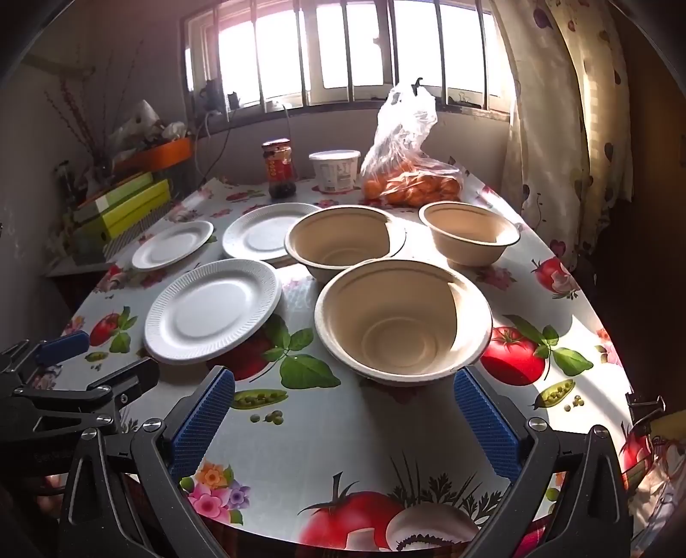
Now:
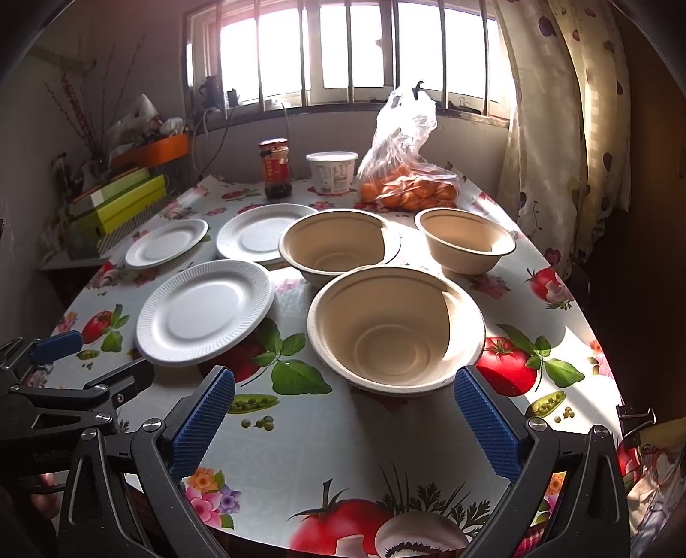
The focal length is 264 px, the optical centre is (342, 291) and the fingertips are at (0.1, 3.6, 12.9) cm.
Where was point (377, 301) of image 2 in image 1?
[383, 293]
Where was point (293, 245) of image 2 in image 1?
[299, 242]
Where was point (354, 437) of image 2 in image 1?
[364, 429]
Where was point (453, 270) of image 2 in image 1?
[459, 262]
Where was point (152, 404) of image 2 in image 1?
[162, 402]
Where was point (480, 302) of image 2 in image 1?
[487, 293]
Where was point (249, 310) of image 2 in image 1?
[257, 307]
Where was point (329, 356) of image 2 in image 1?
[338, 349]
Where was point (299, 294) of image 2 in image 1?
[305, 290]
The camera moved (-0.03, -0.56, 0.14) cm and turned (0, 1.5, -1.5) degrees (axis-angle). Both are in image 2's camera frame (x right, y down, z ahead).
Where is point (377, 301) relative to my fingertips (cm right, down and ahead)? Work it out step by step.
Same point in image 1: (383, 293)
Lens distortion: small
With the camera's turn undone = (383, 293) rotated by (0, -1.5, 1.5) degrees = (376, 294)
Shift in y = 294 - 301 = -7 px, too small to triangulate
Estimated depth ≈ 23.8 cm
Right of the camera = (x - centre x) * depth / focal length = (377 - 342) * 23.8 / 264 = 3.2 cm
Down from the camera = (y - centre y) * depth / focal length = (301 - 291) * 23.8 / 264 = 0.9 cm
Offset = (right, down, depth) - fingertips = (3.2, 0.9, 23.8) - (0.1, 3.6, 12.9) = (3.1, -2.7, 10.9) cm
Between the fingers? no
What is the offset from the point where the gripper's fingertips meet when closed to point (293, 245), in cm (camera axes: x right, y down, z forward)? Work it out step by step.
Same point in image 1: (299, 242)
Lens distortion: small
With the camera's turn undone = (299, 242) rotated by (0, -1.5, 1.5) degrees = (293, 241)
Shift in y = 241 - 245 = -4 px, too small to triangulate
Estimated depth ≈ 29.6 cm
Right of the camera ≈ -5.6 cm
Down from the camera ≈ -5.3 cm
Offset = (right, down, depth) - fingertips = (-5.6, -5.3, 29.6) - (0.1, 3.6, 12.9) = (-5.7, -8.9, 16.7) cm
Between the fingers? no
